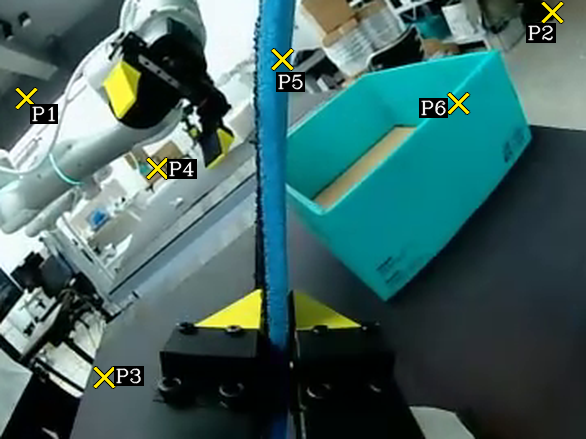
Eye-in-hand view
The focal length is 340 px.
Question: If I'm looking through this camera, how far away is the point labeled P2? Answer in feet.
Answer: 7

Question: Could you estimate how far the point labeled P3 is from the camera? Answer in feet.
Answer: 2

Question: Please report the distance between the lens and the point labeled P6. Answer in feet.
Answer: 1

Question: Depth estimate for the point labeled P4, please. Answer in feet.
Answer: 14

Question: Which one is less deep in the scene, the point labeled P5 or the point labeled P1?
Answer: point labeled P5

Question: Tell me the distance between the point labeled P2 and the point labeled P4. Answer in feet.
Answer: 17

